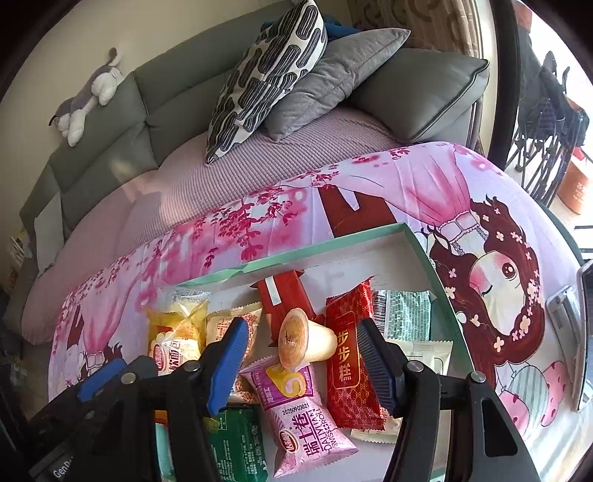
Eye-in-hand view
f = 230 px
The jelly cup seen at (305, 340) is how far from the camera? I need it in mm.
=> 147 mm
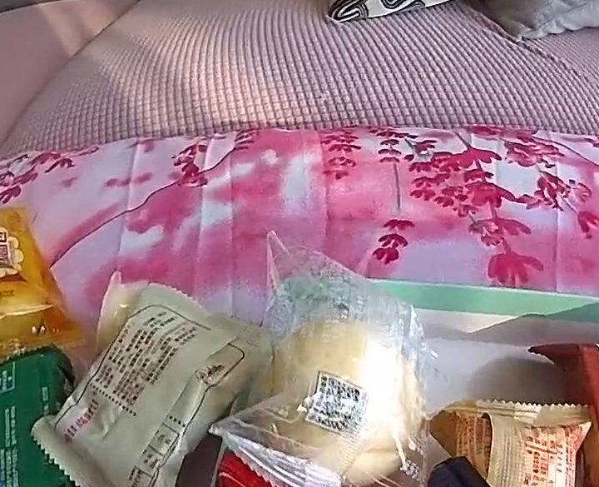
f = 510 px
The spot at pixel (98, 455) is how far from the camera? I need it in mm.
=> 155 mm
